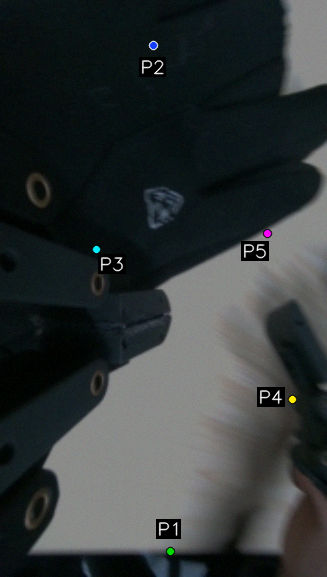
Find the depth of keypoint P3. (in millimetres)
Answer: 107 mm.
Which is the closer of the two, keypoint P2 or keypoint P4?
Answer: Keypoint P2.
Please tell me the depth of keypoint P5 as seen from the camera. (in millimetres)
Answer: 166 mm.
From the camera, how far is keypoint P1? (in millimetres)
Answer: 223 mm.
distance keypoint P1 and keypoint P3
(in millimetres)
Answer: 246 mm.
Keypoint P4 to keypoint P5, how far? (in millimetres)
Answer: 139 mm.
